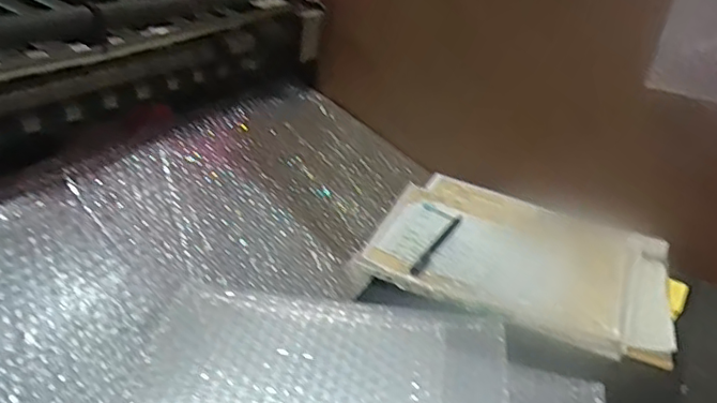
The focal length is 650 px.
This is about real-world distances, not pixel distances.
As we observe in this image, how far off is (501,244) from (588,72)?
16.29 inches

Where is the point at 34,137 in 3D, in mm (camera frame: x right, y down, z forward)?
(-355, -70, 710)

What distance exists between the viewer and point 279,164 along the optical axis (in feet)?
2.72

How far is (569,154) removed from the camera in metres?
1.15

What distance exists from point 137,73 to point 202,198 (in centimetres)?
16.2

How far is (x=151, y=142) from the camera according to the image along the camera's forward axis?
76.8 cm

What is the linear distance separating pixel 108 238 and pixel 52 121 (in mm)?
165

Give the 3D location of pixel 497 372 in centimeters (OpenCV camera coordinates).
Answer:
(12.3, 15.2, 57.6)

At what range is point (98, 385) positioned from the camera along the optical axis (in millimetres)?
516

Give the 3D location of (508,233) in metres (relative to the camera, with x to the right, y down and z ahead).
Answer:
(0.198, 0.042, 0.854)

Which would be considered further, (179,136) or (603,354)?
(179,136)

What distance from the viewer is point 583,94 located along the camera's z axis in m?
1.09

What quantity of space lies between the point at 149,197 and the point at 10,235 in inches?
5.76

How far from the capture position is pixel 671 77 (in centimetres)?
78.6

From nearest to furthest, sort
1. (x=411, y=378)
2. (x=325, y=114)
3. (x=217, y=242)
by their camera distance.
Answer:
1. (x=411, y=378)
2. (x=217, y=242)
3. (x=325, y=114)

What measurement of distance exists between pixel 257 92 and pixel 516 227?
0.45 m

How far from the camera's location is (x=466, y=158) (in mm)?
1159

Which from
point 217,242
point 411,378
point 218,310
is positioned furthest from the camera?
point 217,242

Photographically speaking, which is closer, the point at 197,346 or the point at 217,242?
the point at 197,346

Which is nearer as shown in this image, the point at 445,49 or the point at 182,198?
the point at 182,198

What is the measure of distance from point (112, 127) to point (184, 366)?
15.03 inches

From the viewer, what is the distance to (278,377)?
544mm

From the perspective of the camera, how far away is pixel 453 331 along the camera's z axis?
61.2 cm
